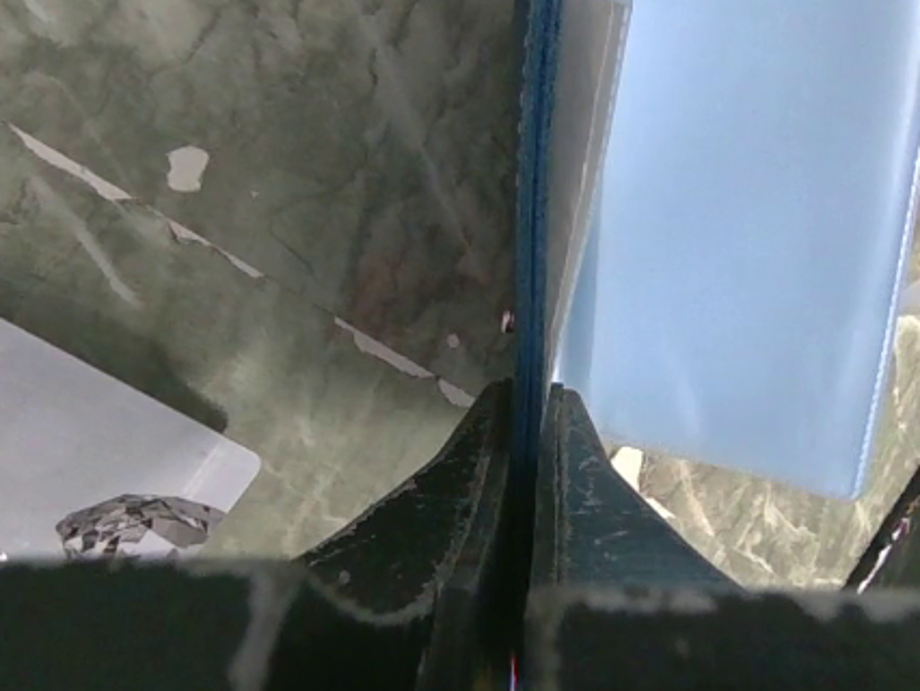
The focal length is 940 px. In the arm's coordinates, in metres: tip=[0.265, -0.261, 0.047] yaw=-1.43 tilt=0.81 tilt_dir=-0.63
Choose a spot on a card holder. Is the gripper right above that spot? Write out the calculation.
Card holder: pixel (735, 55)
Going straight down, the gripper lands at: (425, 332)
Gap right in the picture ≈ 0.032 m
Gap up in the picture ≈ 0.054 m
Picture right, in the arm's axes = (cos(yaw), sin(yaw)) = (cos(-1.43), sin(-1.43)) = (0.140, -0.990)
Picture up, in the arm's axes = (-sin(yaw), cos(yaw)) = (0.990, 0.140)
Move = gap right * picture right + gap up * picture up = 0.032 * (0.140, -0.990) + 0.054 * (0.990, 0.140) = (0.058, -0.024) m
Target = tip + move = (0.265, -0.261) + (0.058, -0.024) = (0.323, -0.285) m
Length of the move = sqrt(0.058^2 + (-0.024)^2) = 0.063 m
Lined up (within 0.02 m)? 0.063 >= 0.02, so no
